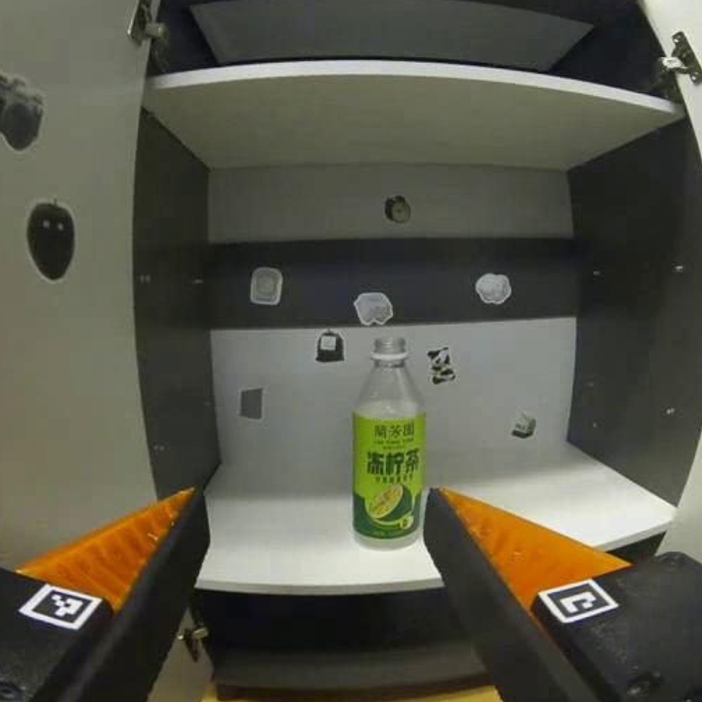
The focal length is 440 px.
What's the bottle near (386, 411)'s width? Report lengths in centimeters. approximately 5.3 centimeters
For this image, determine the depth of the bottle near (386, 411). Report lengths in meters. approximately 0.319 meters
